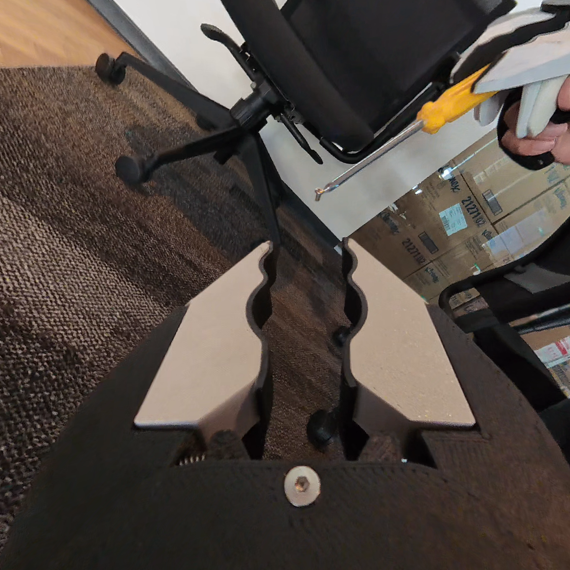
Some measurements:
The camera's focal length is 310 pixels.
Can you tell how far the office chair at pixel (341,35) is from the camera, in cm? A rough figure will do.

Estimated at 90 cm.

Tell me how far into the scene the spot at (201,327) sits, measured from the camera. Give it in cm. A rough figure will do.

About 9 cm.

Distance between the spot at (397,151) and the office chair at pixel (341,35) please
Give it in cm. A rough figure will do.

approx 49 cm

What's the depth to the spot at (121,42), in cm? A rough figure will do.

Close to 105 cm.

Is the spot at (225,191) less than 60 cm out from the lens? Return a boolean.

false

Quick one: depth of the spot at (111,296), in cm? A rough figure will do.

53 cm from the camera.

